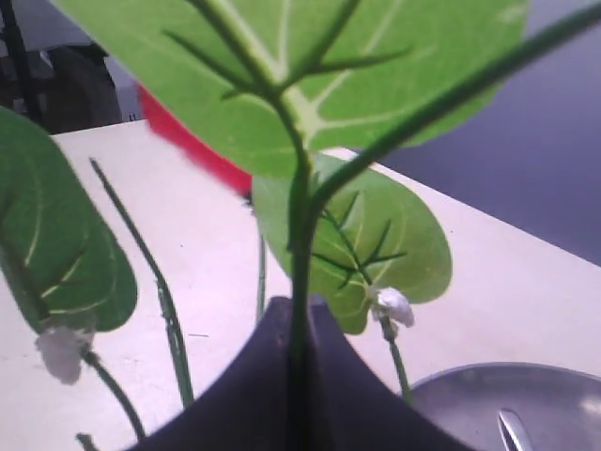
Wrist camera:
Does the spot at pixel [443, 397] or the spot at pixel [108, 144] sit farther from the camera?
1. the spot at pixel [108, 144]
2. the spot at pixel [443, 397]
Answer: 1. the spot at pixel [108, 144]
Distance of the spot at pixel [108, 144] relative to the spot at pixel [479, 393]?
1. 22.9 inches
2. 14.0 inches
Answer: 1. 22.9 inches
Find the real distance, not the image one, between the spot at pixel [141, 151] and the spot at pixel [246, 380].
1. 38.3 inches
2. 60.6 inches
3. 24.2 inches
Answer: 3. 24.2 inches
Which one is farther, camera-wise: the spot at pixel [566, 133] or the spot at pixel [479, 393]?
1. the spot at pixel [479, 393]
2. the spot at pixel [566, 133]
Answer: 2. the spot at pixel [566, 133]
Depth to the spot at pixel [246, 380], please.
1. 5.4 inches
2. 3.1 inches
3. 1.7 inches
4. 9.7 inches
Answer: 2. 3.1 inches
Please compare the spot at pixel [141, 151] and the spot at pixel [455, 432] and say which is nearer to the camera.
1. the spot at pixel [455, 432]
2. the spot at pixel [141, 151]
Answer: 1. the spot at pixel [455, 432]
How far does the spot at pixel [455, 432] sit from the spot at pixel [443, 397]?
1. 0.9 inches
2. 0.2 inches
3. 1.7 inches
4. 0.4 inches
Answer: 1. 0.9 inches
